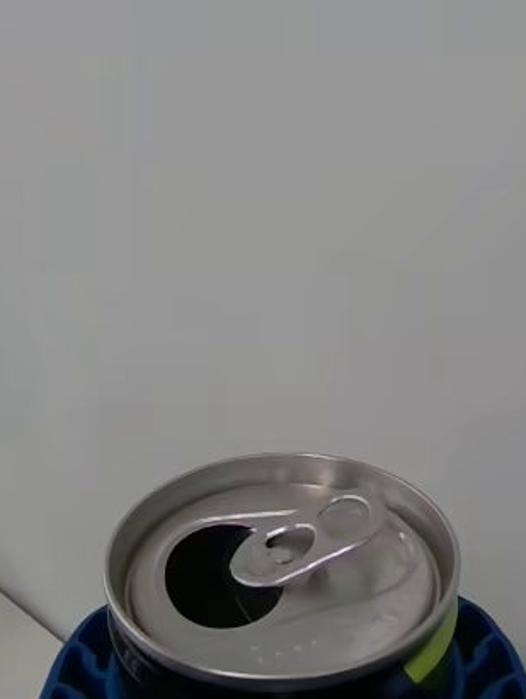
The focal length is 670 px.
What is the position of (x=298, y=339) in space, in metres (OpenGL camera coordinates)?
(0.014, 0.004, -0.258)

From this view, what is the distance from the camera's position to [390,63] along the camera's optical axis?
196 mm

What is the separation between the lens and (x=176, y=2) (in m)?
0.240

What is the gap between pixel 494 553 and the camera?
23.1 cm

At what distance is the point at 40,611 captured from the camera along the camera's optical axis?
1.924ft

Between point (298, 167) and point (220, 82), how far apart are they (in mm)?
43

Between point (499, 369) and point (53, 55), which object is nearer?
point (499, 369)

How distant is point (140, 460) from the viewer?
37.1 cm

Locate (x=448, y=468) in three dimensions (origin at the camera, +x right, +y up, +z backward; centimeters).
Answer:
(6.5, -4.2, -23.2)

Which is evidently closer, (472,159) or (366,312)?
(472,159)

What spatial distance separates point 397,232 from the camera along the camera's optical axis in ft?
0.702

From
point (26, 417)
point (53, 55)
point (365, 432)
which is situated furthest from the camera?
point (26, 417)

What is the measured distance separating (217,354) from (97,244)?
0.083m

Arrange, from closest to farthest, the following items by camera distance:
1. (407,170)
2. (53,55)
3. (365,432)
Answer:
1. (407,170)
2. (365,432)
3. (53,55)

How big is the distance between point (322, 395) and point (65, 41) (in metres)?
0.182

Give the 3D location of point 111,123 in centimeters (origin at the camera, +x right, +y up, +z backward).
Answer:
(-6.3, 9.4, -28.5)

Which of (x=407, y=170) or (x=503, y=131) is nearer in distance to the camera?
(x=503, y=131)

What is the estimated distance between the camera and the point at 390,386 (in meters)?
0.236

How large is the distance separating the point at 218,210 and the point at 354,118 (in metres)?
0.072

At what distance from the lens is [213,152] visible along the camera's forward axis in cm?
25.4

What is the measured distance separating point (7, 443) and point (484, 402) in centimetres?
38.0

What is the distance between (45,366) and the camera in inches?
15.93

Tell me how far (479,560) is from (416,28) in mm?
176
